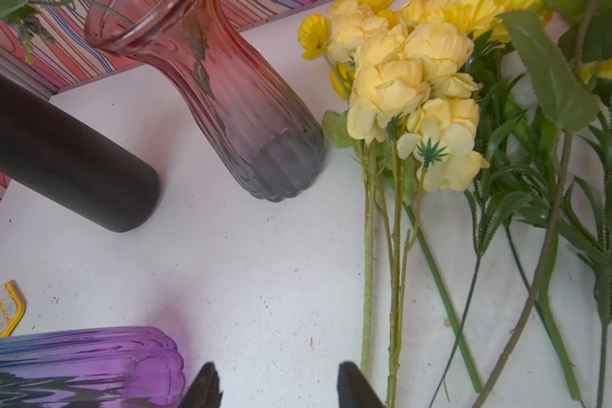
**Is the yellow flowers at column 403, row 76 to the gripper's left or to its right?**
Going by the photo, right.

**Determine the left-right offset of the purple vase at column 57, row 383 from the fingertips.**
From here, 15.8 cm to the left.

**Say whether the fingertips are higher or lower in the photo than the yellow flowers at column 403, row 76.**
The fingertips are lower in the photo.

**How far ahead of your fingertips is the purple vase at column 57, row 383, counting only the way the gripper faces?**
8.5 cm or so.

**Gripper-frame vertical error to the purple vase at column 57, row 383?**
Move the gripper 12.5 cm down.

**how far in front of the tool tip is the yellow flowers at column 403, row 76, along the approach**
That'd be 18.6 cm.

